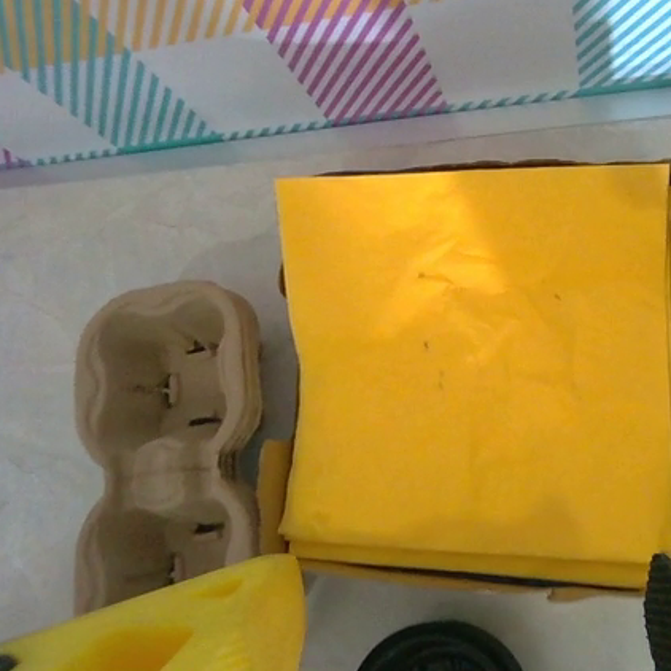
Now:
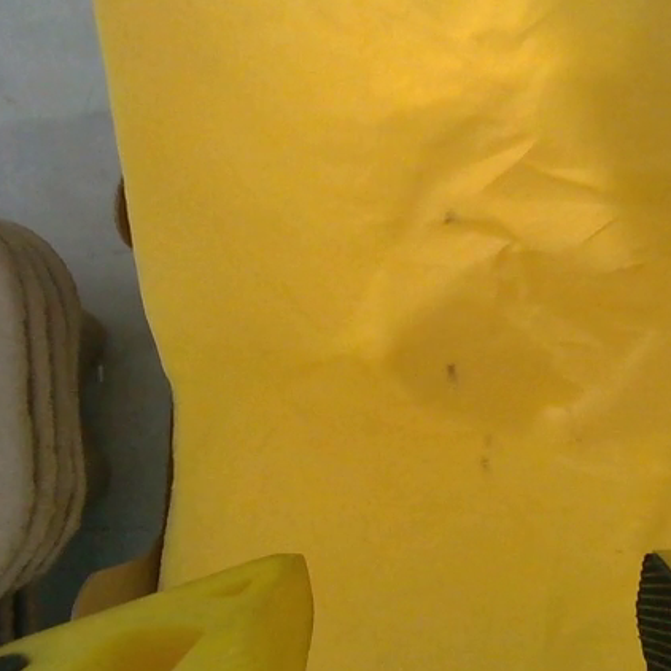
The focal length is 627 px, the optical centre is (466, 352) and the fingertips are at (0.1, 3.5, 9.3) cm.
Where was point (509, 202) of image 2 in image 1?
[447, 266]
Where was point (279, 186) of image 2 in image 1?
[348, 265]
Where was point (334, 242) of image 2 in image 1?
[372, 288]
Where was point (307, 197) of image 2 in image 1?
[360, 269]
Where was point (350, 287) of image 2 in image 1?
[379, 307]
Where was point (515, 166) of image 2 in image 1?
[449, 250]
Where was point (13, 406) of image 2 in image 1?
[236, 364]
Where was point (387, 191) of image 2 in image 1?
[394, 264]
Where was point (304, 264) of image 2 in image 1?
[359, 299]
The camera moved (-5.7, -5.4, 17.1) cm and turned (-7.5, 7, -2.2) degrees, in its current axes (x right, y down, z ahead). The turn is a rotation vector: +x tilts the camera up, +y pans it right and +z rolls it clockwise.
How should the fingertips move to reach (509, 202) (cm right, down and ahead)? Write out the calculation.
In image 1: (447, 266)
Lens distortion: small
With the camera's turn undone = (447, 266) rotated by (7.5, -7, 2.2) degrees = (373, 177)
Parallax in x = 373 - 509 = -136 px
Pixels from centre = 373 - 466 = -93 px
Depth = (focal length * move right - pixels from centre * move ahead) / parallax = (627 * (-5.7) - (-93) * 17.1) / (-136) = (-3573.9 - (-1590.3)) / (-136) = -1983.6 / (-136) = 14.6 cm
Right of the camera = (x - centre x) * depth / focal length = (509 - 466) * 14.6 / 627 = 1.0 cm
Down from the camera = (y - centre y) * depth / focal length = (202 - 352) * 14.6 / 627 = -3.5 cm
From the fingertips = (right, down, depth) - fingertips = (1.0, -3.5, 14.6) - (0.1, 3.5, 9.3) = (0.9, -7.0, 5.3) cm
Is that point where the fingertips would close? no
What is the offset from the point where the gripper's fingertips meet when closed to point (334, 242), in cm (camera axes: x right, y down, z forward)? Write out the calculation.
In image 1: (372, 288)
Lens distortion: small
With the camera's turn undone = (372, 288) rotated by (7.5, -7, 2.2) degrees = (293, 195)
Parallax in y = 195 - 242 = -47 px
Pixels from centre = 195 - 352 = -157 px
Depth = (focal length * move down - pixels from centre * move ahead) / parallax = (627 * (-5.4) - (-157) * 17.1) / (-47) = (-3385.8 - (-2684.7)) / (-47) = -701.1 / (-47) = 14.9 cm
Right of the camera = (x - centre x) * depth / focal length = (334 - 466) * 14.9 / 627 = -3.1 cm
Down from the camera = (y - centre y) * depth / focal length = (242 - 352) * 14.9 / 627 = -2.6 cm
From the fingertips = (right, down, depth) - fingertips = (-3.1, -2.6, 14.9) - (0.1, 3.5, 9.3) = (-3.2, -6.1, 5.6) cm
Is that point where the fingertips would close? no
